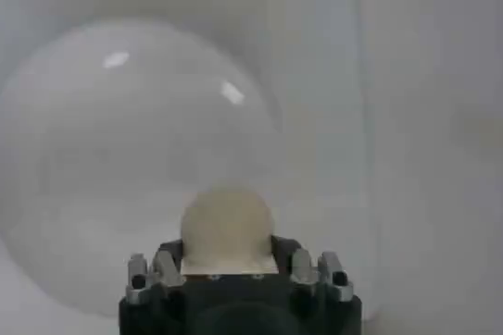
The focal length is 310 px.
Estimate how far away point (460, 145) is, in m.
0.330
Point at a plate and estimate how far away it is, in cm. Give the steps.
Pixel: (83, 167)
Edges: (3, 235), (237, 66)
Span in the image = sqrt((237 - 3)^2 + (235 - 66)^2) = 289 px
Physical span ≈ 31.0 cm
Distance = focal length * physical span / span in the image = 310 * 31.0 / 289 = 33.3 cm
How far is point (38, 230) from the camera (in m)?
0.303
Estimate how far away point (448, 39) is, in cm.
33.1
